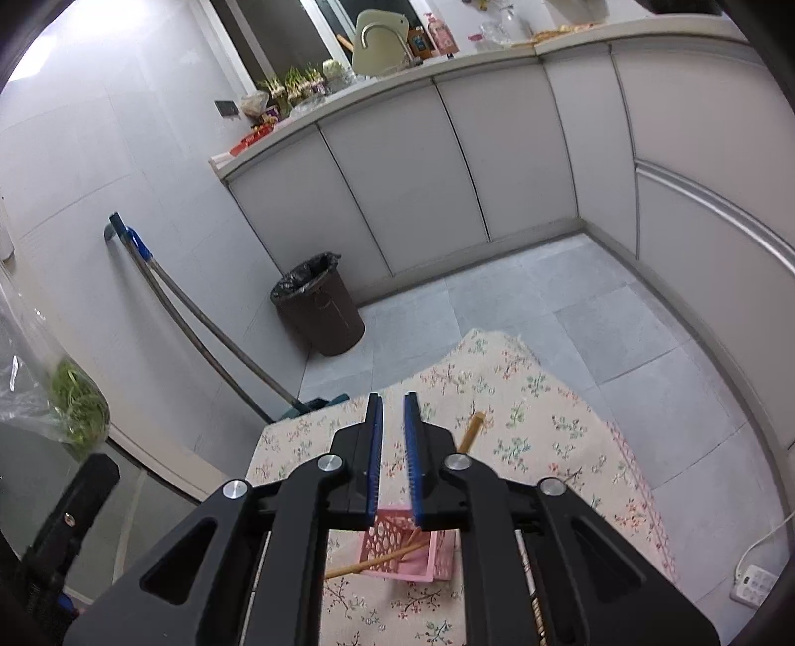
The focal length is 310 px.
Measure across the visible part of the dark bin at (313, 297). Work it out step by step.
True span ≈ 36.2 cm
Edge pixels: (296, 267), (356, 343)
Span in the image = √((356 − 296)² + (343 − 267)²) = 97 px
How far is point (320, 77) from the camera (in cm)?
111.6
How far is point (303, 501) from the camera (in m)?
0.062
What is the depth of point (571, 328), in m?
0.765
